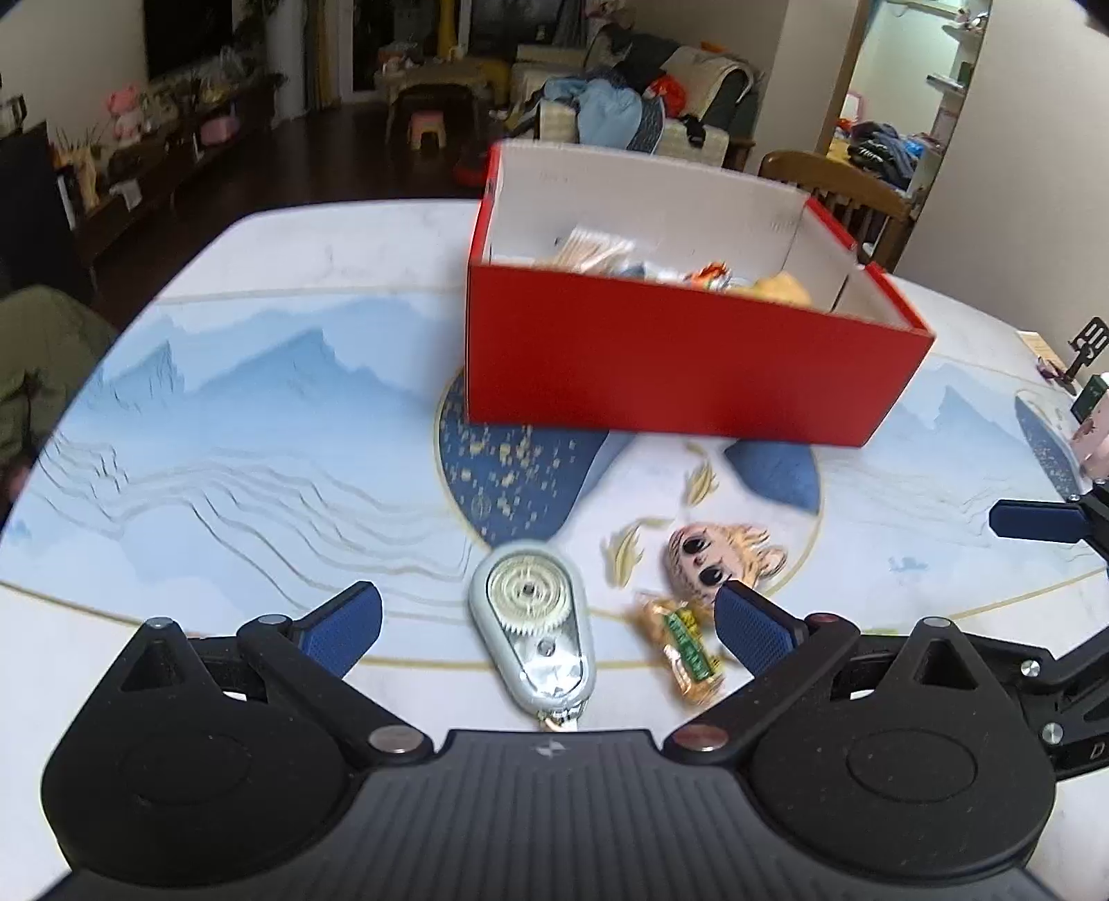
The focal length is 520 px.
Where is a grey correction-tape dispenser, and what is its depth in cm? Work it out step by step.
Location: (533, 626)
Edge pixels: (486, 647), (590, 625)
Size in the image = √((590 - 486)² + (647 - 625)²) = 106 px
Real size ≈ 4.6 cm
Depth = focal length × real size / size in the image = 520 × 4.6 / 106 = 22.6 cm
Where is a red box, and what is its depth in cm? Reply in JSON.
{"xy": [666, 360], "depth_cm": 26.5}
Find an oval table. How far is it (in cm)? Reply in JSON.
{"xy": [243, 444], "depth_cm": 27.7}
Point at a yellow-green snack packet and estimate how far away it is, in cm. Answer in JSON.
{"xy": [683, 640], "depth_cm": 21.4}
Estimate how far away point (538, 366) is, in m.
0.269
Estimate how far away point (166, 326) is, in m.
0.343
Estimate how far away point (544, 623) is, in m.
0.218
